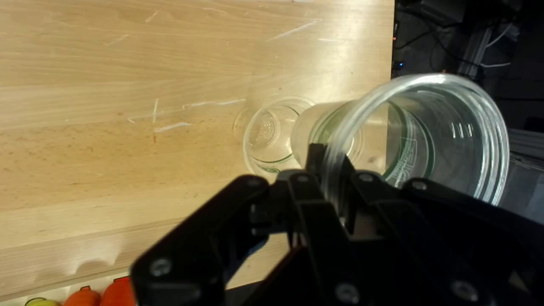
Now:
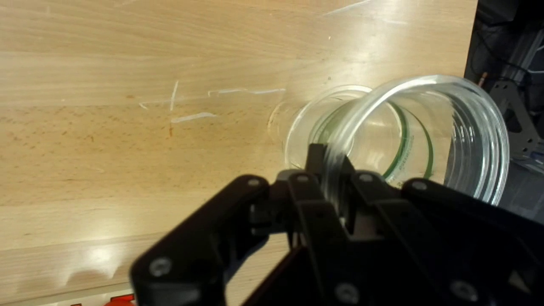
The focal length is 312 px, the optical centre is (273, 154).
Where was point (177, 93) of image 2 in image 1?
[158, 108]
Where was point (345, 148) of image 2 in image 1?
moved
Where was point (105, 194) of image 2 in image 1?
[104, 193]
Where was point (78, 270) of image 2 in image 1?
[86, 259]
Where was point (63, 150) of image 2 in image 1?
[69, 160]
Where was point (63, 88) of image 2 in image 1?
[67, 111]
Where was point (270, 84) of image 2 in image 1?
[232, 96]
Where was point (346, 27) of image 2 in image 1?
[289, 47]
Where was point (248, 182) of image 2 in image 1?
on the gripper
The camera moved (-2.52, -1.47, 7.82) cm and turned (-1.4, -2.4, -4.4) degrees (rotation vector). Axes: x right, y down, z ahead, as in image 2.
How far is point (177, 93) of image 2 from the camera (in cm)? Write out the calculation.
In image 1: (158, 108)
Lens distortion: small
Without the rotation = (158, 108) rotated by (1.4, 2.4, 4.4) degrees = (176, 93)
Disparity in x = 176 - 177 = -1 px, too small to triangulate
Depth by eye: about 28.6 cm
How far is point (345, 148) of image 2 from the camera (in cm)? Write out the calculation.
In image 1: it moved, so can't triangulate
Depth by eye: about 15.1 cm
